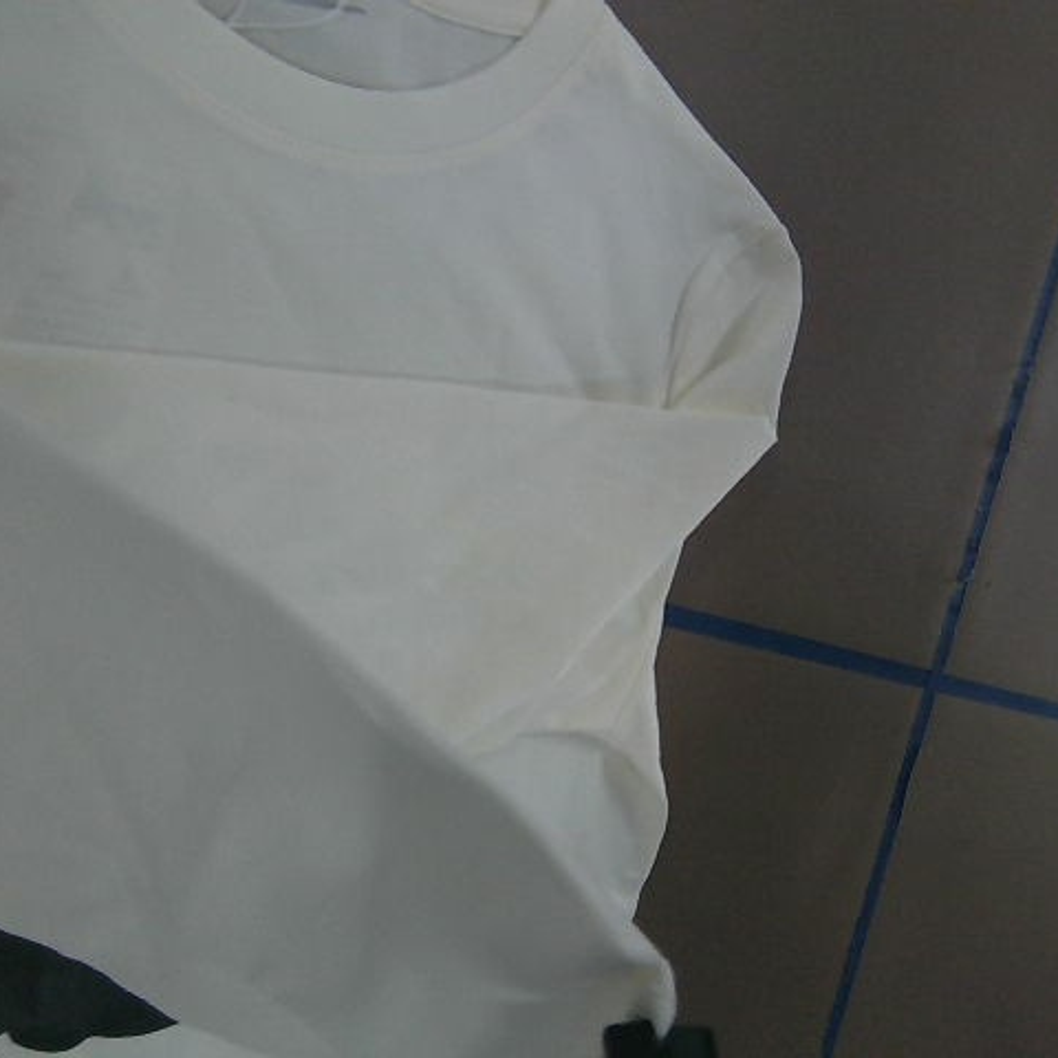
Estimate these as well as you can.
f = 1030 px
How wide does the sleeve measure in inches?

2.0

